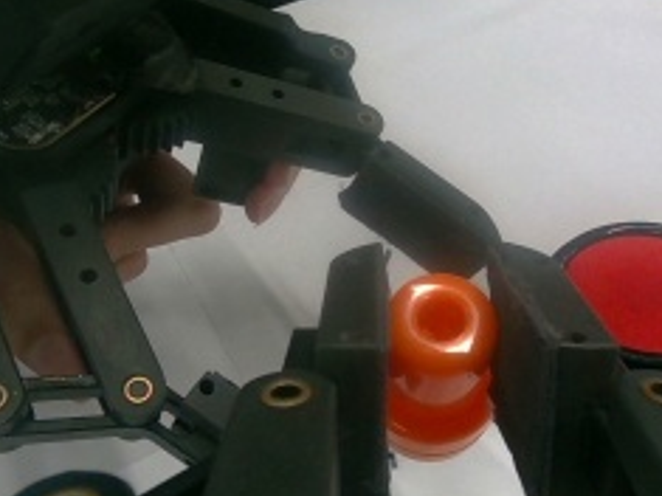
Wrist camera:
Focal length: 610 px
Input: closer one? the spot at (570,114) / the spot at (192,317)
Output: spot at (192,317)
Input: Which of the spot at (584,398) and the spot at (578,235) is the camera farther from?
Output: spot at (578,235)
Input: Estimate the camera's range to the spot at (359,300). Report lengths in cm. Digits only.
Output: 8.6
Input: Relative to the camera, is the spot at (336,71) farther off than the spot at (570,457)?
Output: Yes
